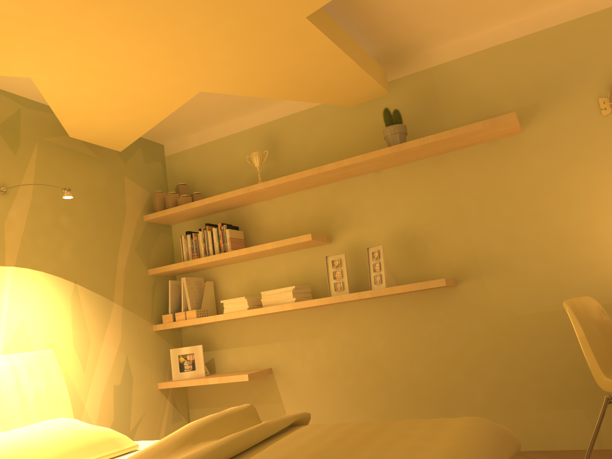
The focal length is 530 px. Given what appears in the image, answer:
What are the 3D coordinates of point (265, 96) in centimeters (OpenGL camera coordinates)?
(-24, 77, -307)

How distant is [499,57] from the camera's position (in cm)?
314

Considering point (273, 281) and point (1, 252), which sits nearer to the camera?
point (1, 252)

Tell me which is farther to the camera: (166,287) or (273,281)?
(166,287)

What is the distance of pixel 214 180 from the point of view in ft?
13.1

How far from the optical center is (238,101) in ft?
12.0

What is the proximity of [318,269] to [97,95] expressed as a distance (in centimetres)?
171

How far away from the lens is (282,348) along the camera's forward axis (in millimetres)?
3610

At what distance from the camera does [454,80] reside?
3.25 meters

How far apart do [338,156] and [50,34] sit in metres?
1.89

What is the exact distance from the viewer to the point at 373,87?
124 inches

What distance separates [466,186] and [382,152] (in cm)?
55

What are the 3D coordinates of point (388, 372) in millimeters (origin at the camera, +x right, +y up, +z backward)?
(510, -878, -3264)

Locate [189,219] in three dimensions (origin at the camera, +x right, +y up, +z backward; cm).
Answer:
(-89, 8, -405)

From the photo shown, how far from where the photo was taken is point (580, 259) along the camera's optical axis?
2851mm

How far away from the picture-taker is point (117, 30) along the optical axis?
2.23 metres

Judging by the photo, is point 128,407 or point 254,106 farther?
point 254,106

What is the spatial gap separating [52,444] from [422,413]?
2.00 metres

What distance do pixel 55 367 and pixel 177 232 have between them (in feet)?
4.83

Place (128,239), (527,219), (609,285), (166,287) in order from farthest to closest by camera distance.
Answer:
1. (166,287)
2. (128,239)
3. (527,219)
4. (609,285)

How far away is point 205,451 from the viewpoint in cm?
167

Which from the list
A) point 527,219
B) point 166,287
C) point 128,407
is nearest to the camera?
point 527,219

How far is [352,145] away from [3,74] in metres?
2.02
